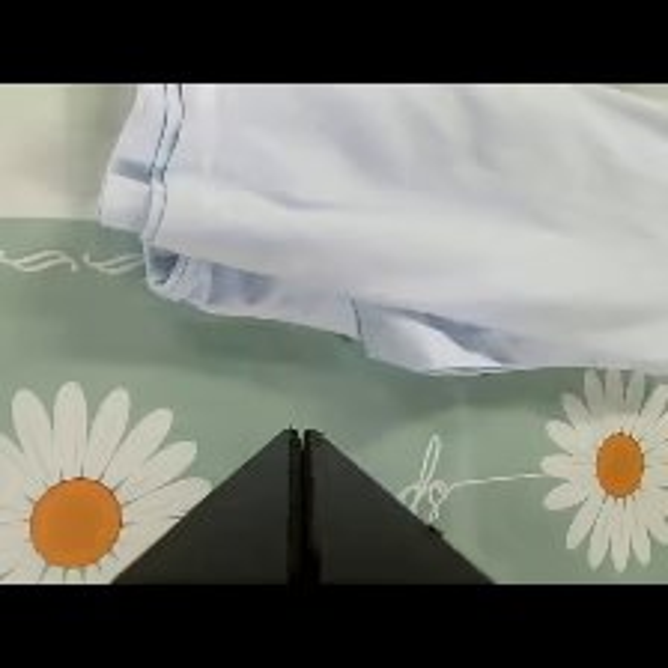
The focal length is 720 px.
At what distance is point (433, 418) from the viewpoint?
381 mm

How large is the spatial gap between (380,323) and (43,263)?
160 mm

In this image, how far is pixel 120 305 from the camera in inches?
12.52

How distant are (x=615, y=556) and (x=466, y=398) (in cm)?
14.1

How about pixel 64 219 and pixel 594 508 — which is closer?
pixel 64 219

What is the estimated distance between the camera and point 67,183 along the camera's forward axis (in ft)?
1.019

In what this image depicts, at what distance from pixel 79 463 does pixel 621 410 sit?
0.315m

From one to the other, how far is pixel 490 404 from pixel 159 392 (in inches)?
7.20

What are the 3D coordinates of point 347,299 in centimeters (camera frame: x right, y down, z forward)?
(1.8, -2.3, 36.0)

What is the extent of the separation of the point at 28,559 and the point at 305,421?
13.7cm

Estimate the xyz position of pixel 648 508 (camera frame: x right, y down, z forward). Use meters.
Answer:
(0.207, 0.100, 0.439)

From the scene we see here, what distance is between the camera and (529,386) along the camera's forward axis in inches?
16.03

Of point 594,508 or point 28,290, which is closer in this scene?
point 28,290

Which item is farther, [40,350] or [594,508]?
[594,508]

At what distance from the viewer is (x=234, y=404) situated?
0.337m

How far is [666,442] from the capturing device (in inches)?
17.61

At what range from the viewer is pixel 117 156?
32.0 centimetres

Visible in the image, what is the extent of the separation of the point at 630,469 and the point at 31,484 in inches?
13.37

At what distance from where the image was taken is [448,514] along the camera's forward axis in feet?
1.251

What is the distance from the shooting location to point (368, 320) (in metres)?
0.362

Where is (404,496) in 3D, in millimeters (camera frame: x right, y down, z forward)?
(48, 78, 371)
